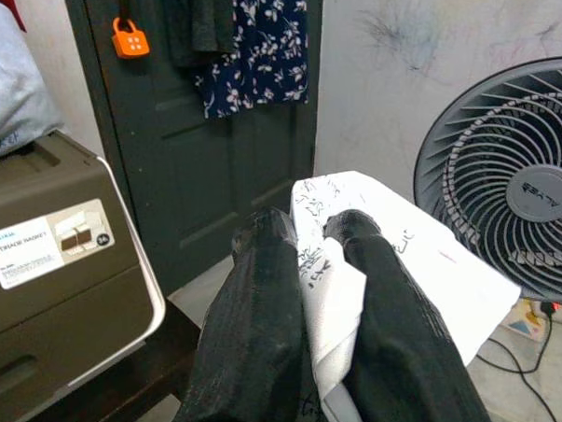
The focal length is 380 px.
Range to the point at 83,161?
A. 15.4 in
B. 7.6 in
A. 15.4 in

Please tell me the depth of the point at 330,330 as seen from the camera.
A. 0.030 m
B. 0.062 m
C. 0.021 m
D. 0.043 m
B. 0.062 m

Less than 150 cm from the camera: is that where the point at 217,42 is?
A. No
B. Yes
B. Yes

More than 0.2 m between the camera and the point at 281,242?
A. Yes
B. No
B. No

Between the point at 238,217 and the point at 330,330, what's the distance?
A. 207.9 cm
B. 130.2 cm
B. 130.2 cm

